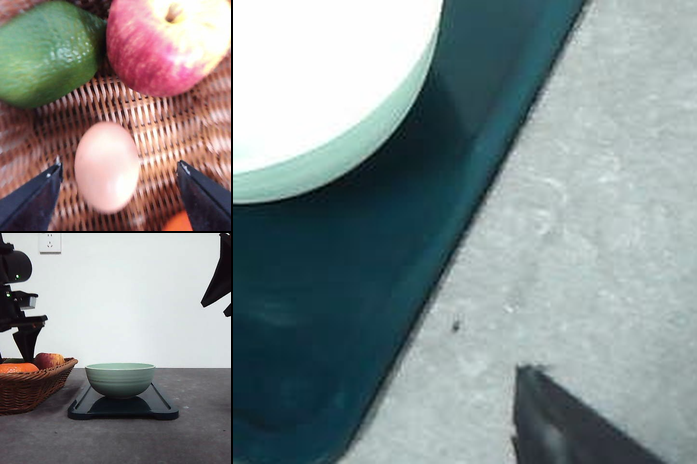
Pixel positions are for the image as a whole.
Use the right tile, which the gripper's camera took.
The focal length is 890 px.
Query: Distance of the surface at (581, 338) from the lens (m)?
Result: I'd say 0.286 metres.
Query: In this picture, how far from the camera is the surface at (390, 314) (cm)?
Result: It's about 28.7 centimetres away.
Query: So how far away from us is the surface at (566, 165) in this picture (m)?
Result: The camera is 0.314 metres from the surface at (566, 165).
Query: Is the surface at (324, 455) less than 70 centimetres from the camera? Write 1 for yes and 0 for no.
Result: 1
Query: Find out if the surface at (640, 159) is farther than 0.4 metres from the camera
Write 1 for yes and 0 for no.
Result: 0
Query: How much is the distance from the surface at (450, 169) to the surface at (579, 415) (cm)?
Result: approx 20.6 centimetres
